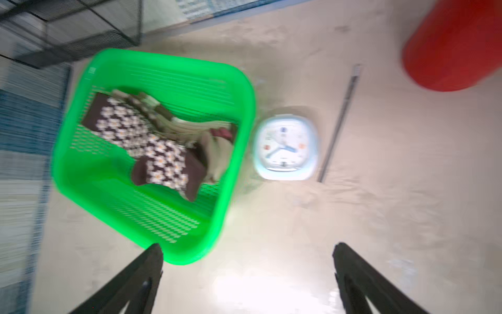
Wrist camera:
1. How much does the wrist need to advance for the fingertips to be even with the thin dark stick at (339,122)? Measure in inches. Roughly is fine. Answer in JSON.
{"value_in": 9}
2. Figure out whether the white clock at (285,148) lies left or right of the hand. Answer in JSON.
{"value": "right"}
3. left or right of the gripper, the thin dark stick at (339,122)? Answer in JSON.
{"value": "right"}
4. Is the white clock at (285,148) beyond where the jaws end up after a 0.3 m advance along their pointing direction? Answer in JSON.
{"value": false}
